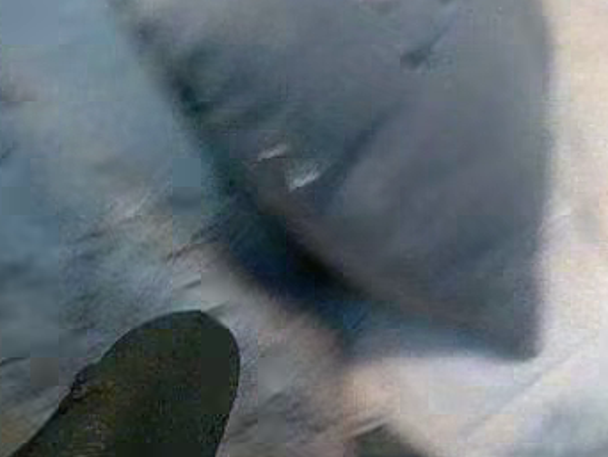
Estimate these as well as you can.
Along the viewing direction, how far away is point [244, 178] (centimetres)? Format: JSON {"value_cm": 38.2}
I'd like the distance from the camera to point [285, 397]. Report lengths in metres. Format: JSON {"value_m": 0.336}
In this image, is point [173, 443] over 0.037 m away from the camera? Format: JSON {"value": true}
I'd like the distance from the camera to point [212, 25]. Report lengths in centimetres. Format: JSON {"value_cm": 35.7}
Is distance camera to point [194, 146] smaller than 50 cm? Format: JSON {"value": true}
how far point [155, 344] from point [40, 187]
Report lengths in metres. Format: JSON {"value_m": 0.198}
